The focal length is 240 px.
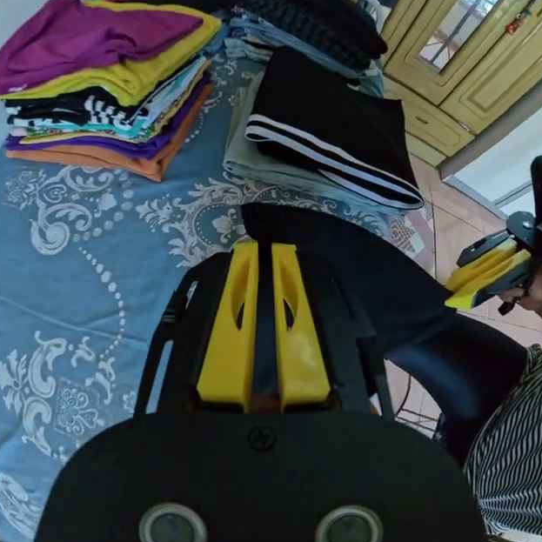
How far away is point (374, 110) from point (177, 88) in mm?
470

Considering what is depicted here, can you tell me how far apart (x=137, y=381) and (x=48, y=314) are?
221 mm

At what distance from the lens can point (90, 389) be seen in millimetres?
347

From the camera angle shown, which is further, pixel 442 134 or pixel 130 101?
pixel 442 134

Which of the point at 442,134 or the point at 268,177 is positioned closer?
the point at 268,177

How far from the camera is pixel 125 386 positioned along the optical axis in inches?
14.39

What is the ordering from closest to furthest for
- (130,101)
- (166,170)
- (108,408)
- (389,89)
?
(130,101)
(108,408)
(166,170)
(389,89)

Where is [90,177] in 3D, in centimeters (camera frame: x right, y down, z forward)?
(-38.9, -19.7, 41.9)

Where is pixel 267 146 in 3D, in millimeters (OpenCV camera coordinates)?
(-5, -239, 436)

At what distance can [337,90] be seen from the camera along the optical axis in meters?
0.453

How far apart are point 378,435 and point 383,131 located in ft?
1.973

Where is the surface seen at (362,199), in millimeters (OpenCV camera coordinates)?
(203, -155, 507)

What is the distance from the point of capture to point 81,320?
1.208 ft

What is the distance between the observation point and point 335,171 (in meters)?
0.441

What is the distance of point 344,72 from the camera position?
1.832 feet

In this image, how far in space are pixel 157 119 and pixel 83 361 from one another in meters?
0.469

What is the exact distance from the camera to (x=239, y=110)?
1.661ft

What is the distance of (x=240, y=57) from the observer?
1.873 feet

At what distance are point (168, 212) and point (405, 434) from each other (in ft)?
1.588

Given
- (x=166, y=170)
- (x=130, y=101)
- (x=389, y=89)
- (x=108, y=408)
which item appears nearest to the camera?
(x=130, y=101)

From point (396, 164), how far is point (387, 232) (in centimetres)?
15.7

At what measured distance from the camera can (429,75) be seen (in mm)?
900

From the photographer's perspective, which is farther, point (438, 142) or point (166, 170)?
point (438, 142)
